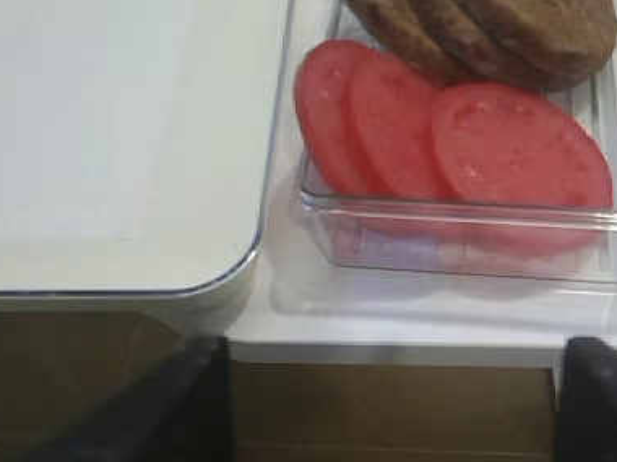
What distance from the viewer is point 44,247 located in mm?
336

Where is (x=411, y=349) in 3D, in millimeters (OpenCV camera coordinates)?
(39, 45, 296)

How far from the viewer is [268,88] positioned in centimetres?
37.7

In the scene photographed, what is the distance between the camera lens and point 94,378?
1.25 meters

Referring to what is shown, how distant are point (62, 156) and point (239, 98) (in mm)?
81

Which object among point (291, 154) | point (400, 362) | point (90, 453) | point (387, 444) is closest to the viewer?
point (90, 453)

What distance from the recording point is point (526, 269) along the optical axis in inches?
11.75

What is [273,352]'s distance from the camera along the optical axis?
30.6 centimetres

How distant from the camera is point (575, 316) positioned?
0.956ft

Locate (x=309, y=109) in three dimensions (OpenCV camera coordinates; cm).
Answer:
(0.0, -4.4, 28.6)

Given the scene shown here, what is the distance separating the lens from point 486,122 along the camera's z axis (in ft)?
1.04

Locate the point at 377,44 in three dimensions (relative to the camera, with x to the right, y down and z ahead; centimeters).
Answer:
(2.9, -7.9, 33.6)

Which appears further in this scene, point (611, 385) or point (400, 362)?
point (400, 362)

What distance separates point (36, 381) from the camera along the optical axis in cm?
126.0

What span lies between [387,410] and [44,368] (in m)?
0.53

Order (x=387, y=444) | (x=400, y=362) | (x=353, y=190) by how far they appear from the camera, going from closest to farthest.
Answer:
(x=353, y=190) < (x=400, y=362) < (x=387, y=444)

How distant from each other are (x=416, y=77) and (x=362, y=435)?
90.0 cm

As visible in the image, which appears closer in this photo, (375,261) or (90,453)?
(90,453)

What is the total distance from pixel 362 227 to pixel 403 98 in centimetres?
6.3

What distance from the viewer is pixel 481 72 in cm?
32.9

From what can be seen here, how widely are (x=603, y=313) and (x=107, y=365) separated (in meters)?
1.07

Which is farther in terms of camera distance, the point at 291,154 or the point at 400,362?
the point at 291,154

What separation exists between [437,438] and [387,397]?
0.318 ft
